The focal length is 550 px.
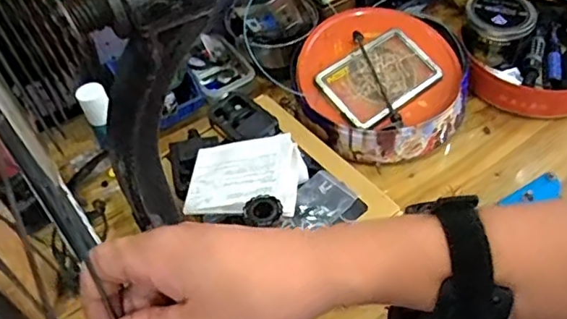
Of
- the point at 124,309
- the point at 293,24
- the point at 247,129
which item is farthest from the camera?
the point at 293,24

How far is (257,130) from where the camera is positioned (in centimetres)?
85.2

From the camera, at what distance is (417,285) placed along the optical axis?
0.861ft

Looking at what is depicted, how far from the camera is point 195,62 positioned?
102.1 cm

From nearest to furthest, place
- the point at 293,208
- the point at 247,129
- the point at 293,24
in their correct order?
the point at 293,208, the point at 247,129, the point at 293,24

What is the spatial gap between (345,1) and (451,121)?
1.046 ft

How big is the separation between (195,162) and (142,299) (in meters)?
0.497

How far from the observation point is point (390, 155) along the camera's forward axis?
86.1 centimetres

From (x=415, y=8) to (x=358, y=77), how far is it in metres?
0.278

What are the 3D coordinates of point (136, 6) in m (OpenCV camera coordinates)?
(-0.080, -0.084, 0.314)

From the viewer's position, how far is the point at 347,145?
33.90 inches

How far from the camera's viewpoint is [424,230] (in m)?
0.266

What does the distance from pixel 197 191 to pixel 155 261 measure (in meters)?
0.483

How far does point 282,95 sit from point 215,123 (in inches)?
6.53

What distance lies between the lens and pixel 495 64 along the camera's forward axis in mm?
980

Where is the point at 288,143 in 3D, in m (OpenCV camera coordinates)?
(0.008, -0.022, 0.761)

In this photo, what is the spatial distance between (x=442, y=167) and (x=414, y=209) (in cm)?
12.3

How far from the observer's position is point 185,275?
27.2cm

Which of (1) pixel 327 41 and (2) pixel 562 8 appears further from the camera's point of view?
(2) pixel 562 8

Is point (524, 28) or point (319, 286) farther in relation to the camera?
point (524, 28)

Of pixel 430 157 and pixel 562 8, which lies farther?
pixel 562 8

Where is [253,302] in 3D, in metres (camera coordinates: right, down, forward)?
(-0.013, 0.067, 0.268)

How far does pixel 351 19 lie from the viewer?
0.918 m
